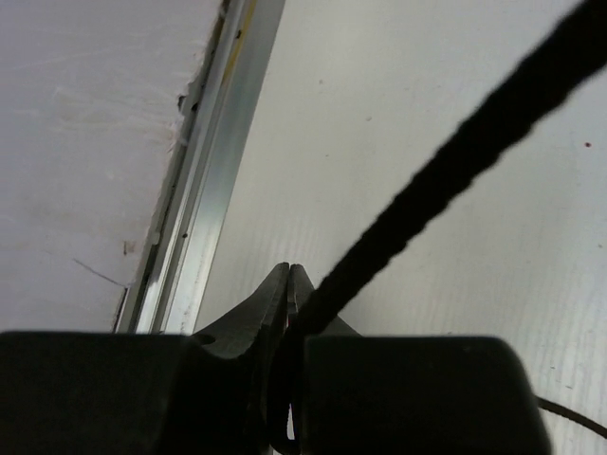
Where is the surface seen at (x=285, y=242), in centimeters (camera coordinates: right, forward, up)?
(-1.1, 20.9, -0.5)

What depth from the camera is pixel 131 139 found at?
235 mm

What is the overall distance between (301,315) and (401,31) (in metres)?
0.20

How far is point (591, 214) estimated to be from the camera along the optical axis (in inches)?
7.28

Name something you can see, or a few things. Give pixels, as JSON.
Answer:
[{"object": "cord", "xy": [446, 185]}]

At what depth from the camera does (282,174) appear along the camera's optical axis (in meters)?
0.22

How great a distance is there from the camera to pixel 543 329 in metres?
0.18

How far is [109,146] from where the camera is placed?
0.24 m

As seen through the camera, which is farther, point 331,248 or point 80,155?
point 80,155

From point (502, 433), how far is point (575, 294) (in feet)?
0.63

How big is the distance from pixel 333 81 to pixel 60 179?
18.6 cm

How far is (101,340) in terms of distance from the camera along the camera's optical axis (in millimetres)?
33

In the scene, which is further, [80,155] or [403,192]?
[80,155]

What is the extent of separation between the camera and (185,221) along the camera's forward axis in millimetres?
223

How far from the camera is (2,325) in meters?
0.23

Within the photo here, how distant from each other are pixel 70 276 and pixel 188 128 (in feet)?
0.38

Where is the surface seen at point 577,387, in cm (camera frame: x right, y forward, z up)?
(12.9, 17.3, -7.3)

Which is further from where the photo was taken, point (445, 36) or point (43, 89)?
point (43, 89)
